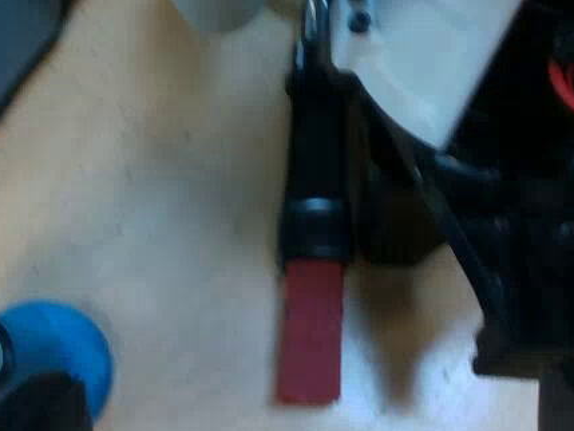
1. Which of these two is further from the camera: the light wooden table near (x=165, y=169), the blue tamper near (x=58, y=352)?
light wooden table
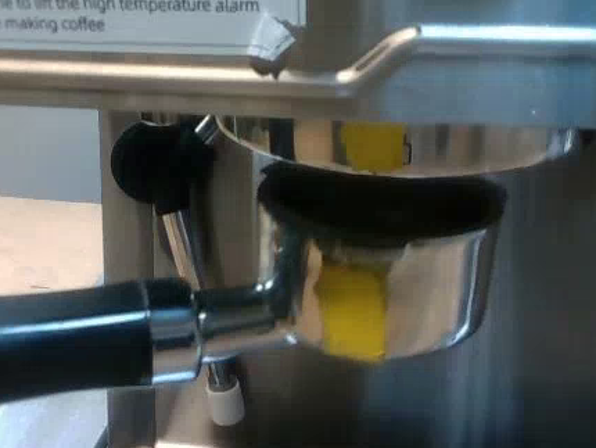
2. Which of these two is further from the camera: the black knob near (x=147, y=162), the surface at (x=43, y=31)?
black knob near (x=147, y=162)
